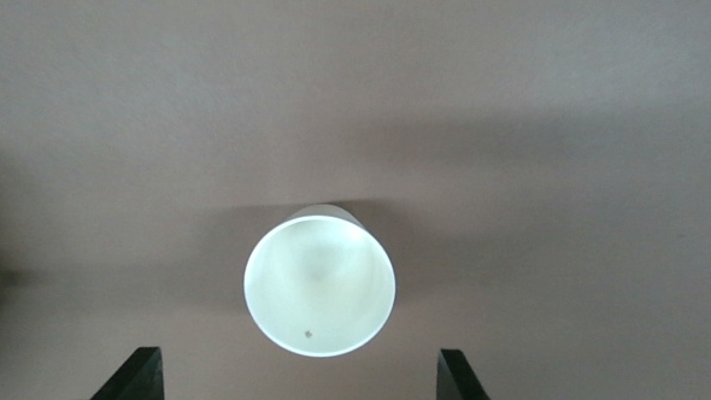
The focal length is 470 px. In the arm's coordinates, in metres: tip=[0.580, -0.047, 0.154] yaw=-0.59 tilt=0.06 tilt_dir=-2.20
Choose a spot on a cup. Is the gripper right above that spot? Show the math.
Cup: pixel (318, 271)
Where the gripper would land: (314, 257)
Error right in the image ≈ 0.003 m
Error up in the image ≈ -0.010 m
Image right, in the arm's axes = (cos(yaw), sin(yaw)) = (cos(-0.59), sin(-0.59)) = (0.831, -0.556)
Image up, in the arm's axes = (-sin(yaw), cos(yaw)) = (0.556, 0.831)
Move = error right * image right + error up * image up = 0.003 * (0.831, -0.556) + (-0.010) * (0.556, 0.831) = (-0.003, -0.010) m
New position = tip + move = (0.580, -0.047) + (-0.003, -0.010) = (0.577, -0.057) m
Length of the move = sqrt((-0.003)^2 + (-0.010)^2) = 0.010 m
Lined up (within 0.02 m)? 0.010 < 0.02, so yes
